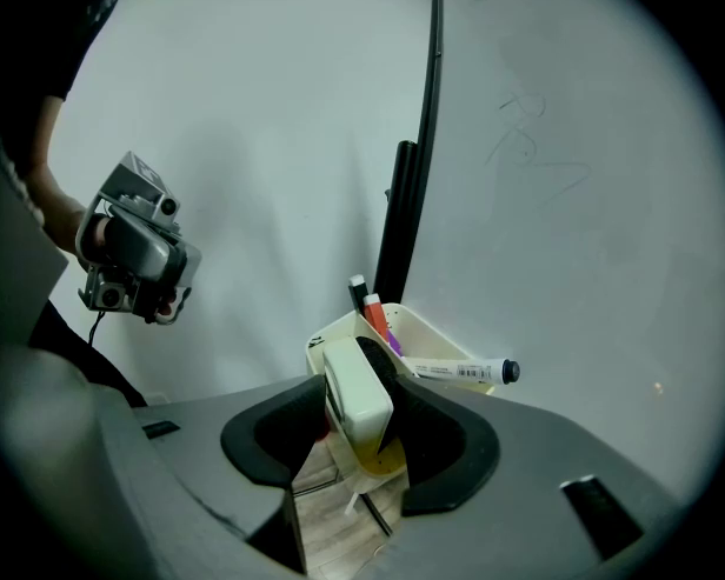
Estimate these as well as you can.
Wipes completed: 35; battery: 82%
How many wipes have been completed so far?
35 wipes have been completed.
the depth at the white eraser at (356, 399)? No need to be exact.
about 8 centimeters
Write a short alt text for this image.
Gripper at a cream marker holder next to a whiteboard with faint scribbles.
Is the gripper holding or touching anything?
Yes, a white eraser with a dark pad is between its black fingers.
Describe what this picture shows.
A wide-angle view past a gripper's black fingers shows a cream holder with markers and a white eraser beside a whiteboard, while a person at the left holds a grey device with cameras on it.
